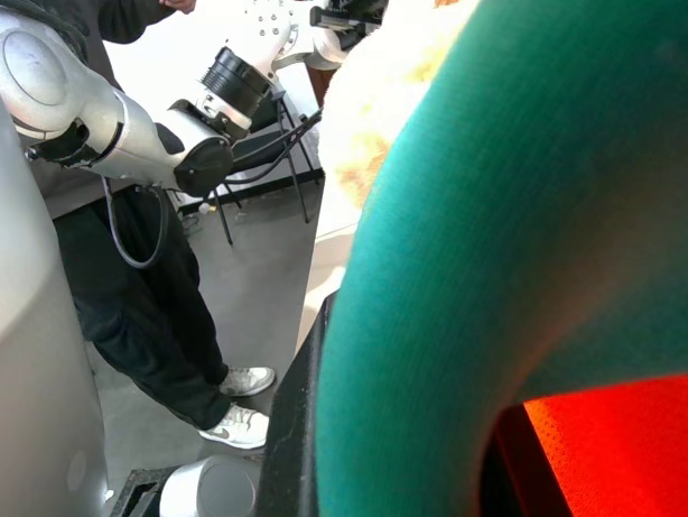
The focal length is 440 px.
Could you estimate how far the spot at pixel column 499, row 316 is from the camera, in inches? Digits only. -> 2.2
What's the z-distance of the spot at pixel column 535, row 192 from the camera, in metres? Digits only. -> 0.051
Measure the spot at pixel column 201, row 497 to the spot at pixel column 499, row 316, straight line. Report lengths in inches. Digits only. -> 15.6
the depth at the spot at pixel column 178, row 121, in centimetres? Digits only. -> 37.8
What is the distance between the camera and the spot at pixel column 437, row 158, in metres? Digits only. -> 0.051
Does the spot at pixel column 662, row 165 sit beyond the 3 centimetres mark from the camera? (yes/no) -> Yes
